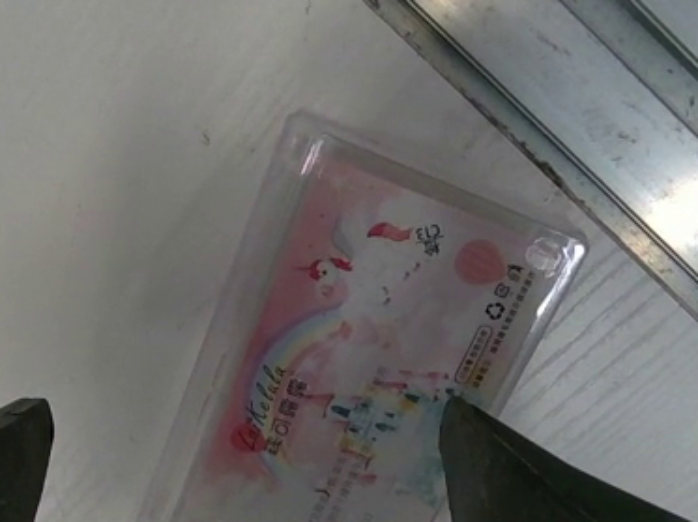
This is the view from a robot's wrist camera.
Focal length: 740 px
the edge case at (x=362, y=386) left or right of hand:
right
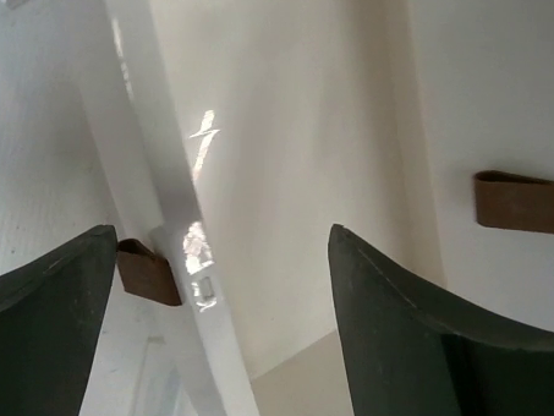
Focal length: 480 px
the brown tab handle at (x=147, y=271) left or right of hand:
left
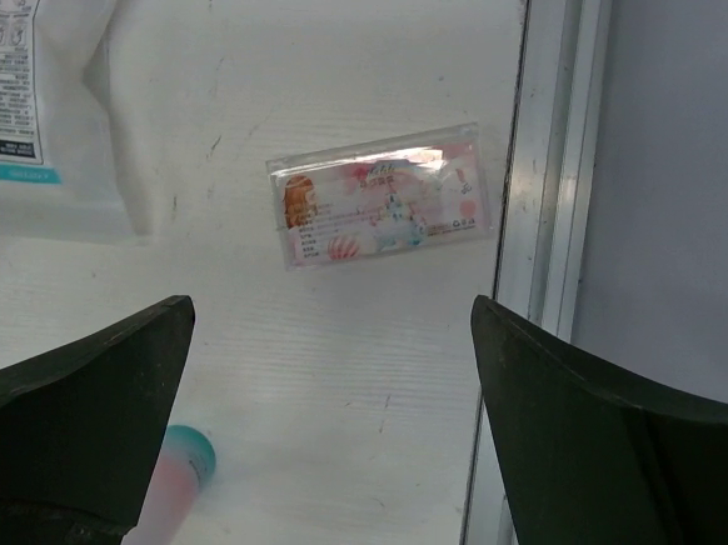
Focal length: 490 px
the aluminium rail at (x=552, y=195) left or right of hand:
right
